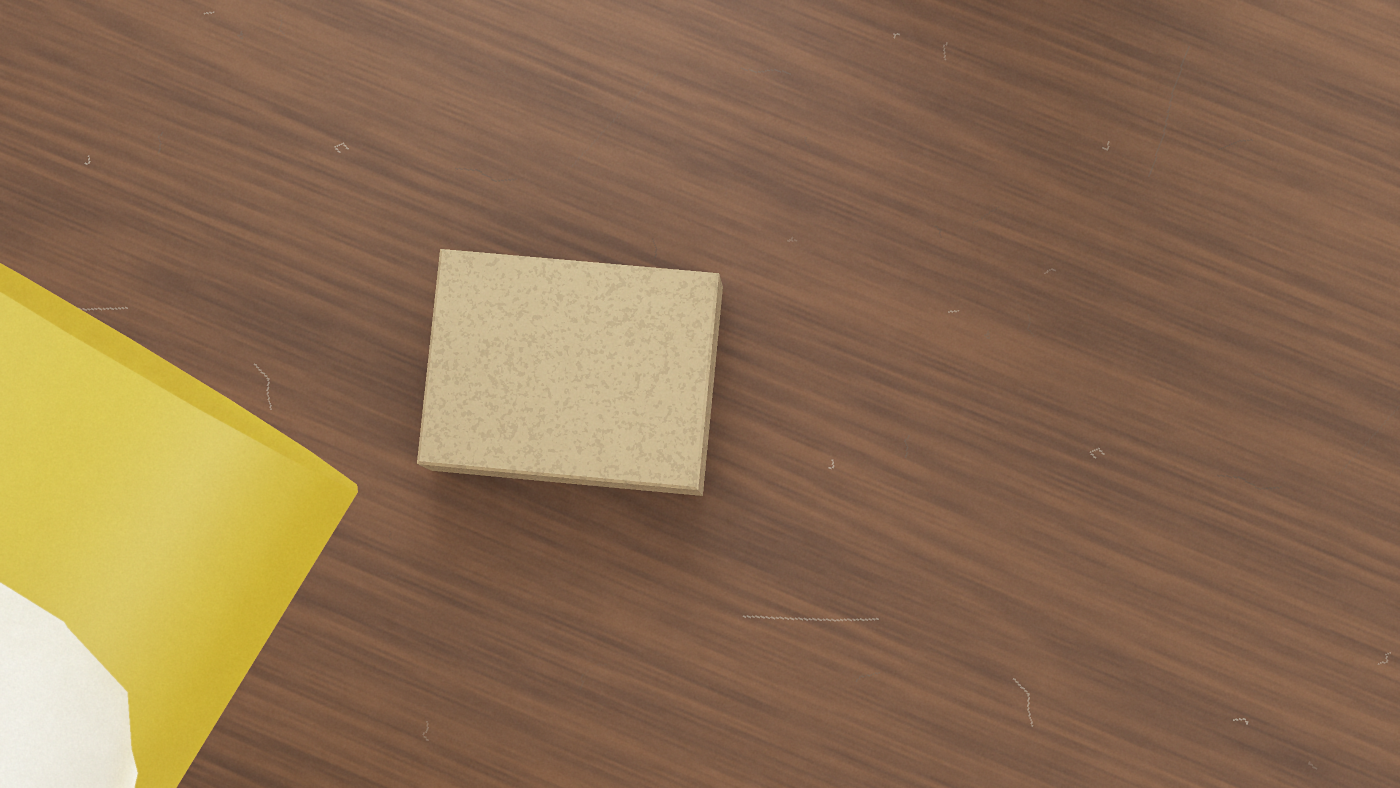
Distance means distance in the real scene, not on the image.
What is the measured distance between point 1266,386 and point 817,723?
155mm

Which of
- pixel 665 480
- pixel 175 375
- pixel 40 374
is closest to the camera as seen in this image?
pixel 40 374

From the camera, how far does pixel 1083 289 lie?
0.668 m

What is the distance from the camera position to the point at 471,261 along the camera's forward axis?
0.651m

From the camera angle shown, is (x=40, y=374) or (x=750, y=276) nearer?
(x=40, y=374)

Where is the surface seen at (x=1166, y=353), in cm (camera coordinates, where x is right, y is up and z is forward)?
(13.0, 1.1, 66.4)

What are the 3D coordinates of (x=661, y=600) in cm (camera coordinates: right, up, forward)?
(-1.1, -5.7, 66.5)

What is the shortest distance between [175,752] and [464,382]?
0.818 feet

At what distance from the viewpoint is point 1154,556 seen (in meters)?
0.659

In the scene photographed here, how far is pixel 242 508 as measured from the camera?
15.38 inches

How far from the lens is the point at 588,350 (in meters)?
0.646

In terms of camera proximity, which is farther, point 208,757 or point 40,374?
point 208,757

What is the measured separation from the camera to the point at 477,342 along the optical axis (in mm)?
648

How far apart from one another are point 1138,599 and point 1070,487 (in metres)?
0.036

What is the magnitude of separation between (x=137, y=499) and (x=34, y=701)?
0.037 m

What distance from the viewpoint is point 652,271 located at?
0.648m

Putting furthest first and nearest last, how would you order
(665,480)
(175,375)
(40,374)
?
(665,480), (175,375), (40,374)

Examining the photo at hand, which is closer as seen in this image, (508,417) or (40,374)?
(40,374)

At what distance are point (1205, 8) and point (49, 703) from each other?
0.425m

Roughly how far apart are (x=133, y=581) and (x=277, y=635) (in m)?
0.291

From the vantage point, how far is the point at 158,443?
14.85 inches

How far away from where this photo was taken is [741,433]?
668mm

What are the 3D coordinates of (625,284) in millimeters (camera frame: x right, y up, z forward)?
(-20, 30, 648)
